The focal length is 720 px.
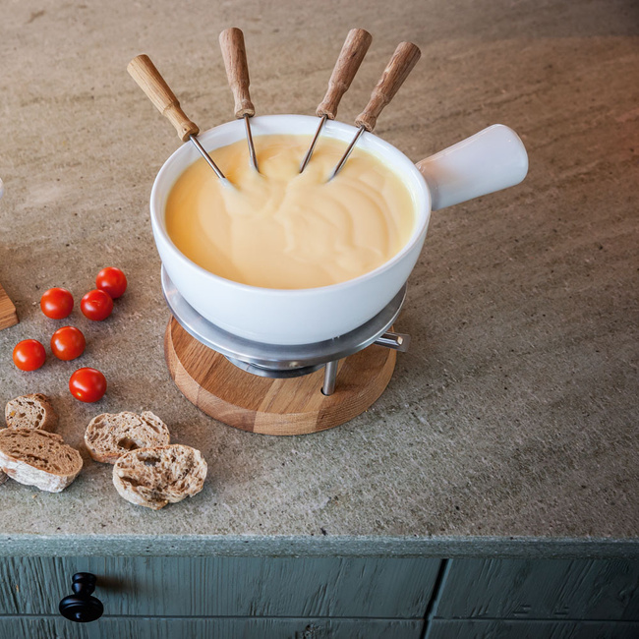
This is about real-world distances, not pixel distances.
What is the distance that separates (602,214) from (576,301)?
0.71ft

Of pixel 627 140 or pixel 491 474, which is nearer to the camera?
pixel 491 474

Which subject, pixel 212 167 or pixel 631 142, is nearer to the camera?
pixel 212 167

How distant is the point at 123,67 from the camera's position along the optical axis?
4.52 feet

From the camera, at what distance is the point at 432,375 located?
90 cm

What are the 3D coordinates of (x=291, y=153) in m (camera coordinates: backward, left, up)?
(-0.76, 0.03, 0.18)

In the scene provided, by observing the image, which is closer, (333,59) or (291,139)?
(291,139)

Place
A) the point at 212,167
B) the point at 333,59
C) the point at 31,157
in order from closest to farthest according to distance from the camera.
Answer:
the point at 212,167 → the point at 31,157 → the point at 333,59

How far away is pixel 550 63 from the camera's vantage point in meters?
1.49

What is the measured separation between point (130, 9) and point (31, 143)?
0.54m

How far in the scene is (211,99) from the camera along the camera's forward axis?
4.30 ft

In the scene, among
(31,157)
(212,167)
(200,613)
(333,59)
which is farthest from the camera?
(333,59)

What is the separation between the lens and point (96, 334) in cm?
91

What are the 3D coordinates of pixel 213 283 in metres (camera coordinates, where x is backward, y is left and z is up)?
(-0.61, 0.09, 0.03)

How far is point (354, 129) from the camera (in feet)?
2.49

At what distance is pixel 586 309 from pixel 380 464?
401mm

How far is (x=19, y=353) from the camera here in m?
0.85

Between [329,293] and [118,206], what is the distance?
0.59 metres

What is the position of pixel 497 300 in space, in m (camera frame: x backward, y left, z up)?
(-1.00, -0.25, 0.03)

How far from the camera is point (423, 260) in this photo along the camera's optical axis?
1.05 m

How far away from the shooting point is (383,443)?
0.82 metres

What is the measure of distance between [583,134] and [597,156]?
0.07m

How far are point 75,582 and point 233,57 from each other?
605 mm
